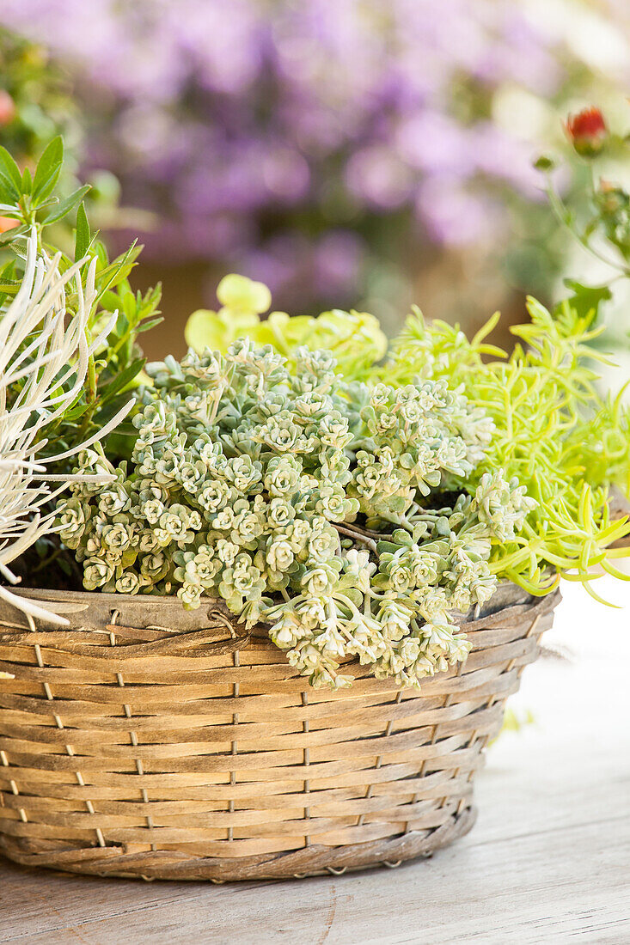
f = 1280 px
how wide the small green leaf at 48,170 is? [centimeters] Leave out the unit.
Answer:
1
What's the distance to the small green leaf at 48,170 from the camera position? [centimeters] Leave out the unit.
Answer:
53
Tell me how long the small green leaf at 48,170 is, end to end. [centimeters] Leave out the unit.
Answer:
3
